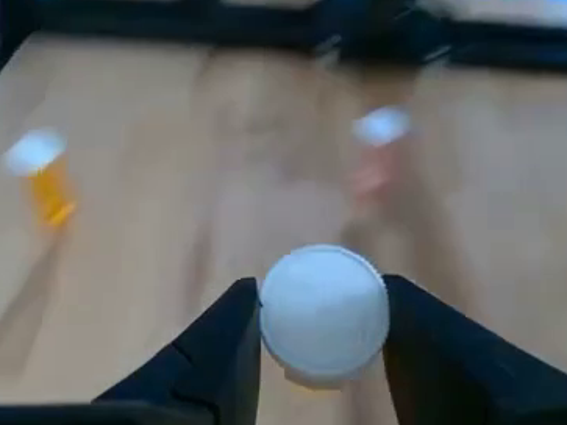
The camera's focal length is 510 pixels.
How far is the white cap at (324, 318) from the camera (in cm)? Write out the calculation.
True span ≈ 2.7 cm
Edges: (324, 246), (324, 383)
Span in pixels = 383 - 246 = 137 px
Depth = focal length · true span / span in pixels = 510 · 2.7 / 137 = 10.1 cm
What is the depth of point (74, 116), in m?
0.438
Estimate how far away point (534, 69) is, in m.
0.518
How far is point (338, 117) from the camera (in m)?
0.456
